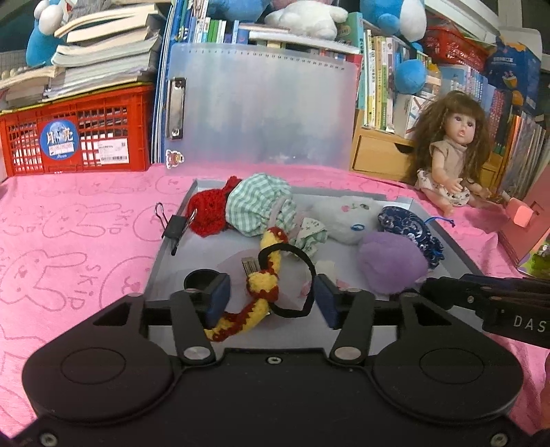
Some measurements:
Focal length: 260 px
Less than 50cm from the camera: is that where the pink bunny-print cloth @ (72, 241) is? yep
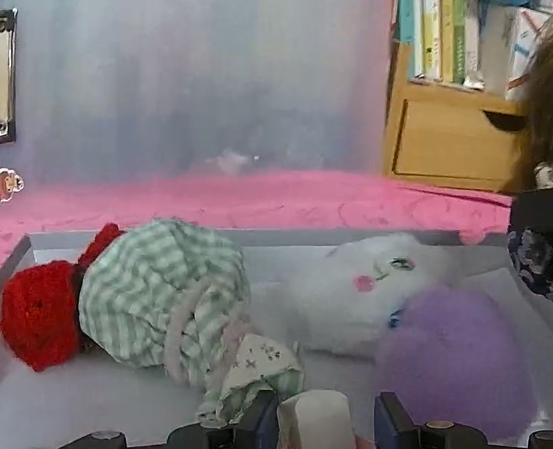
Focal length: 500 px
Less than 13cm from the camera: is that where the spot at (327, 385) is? nope
